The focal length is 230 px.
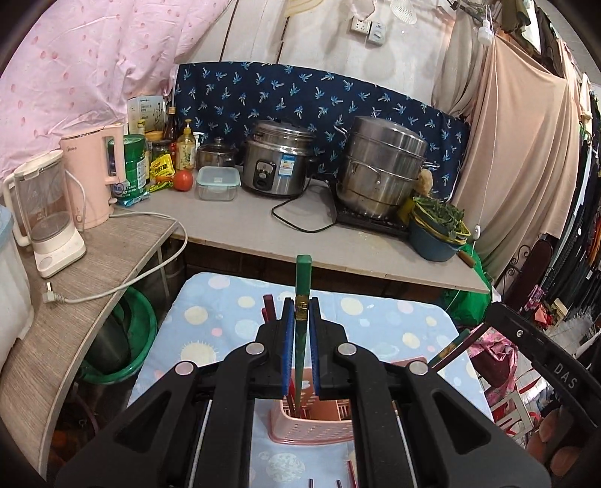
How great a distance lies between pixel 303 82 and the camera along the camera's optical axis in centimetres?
80.9

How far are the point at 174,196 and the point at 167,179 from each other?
9.2 cm

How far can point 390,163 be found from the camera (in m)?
0.647

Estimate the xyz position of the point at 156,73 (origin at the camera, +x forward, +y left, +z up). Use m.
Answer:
(0.620, 0.603, 0.711)

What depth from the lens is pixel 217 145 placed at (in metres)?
0.880

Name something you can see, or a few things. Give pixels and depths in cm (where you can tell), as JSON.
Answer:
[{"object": "dotted blue tablecloth", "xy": [210, 319], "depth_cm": 39.8}, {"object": "pink basket", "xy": [301, 428], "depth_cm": 18.5}, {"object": "green chopstick", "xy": [302, 278]}, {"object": "worktop", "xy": [240, 222], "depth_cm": 64.2}]

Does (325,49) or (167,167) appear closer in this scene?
(167,167)

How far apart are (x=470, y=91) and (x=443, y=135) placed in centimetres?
31.9

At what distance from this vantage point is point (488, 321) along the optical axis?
0.425 ft

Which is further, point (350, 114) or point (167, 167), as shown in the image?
point (350, 114)

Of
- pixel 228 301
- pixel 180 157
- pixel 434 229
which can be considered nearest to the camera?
pixel 228 301

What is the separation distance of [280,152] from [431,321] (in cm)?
67.7

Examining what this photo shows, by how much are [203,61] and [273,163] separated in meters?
0.768

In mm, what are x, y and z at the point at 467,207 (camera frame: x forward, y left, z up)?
(913, -818, 176)

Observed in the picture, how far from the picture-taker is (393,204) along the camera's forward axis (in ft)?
2.416

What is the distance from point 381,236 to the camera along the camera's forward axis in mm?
773

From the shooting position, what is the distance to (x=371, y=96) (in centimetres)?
82.9

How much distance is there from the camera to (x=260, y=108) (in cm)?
88.5
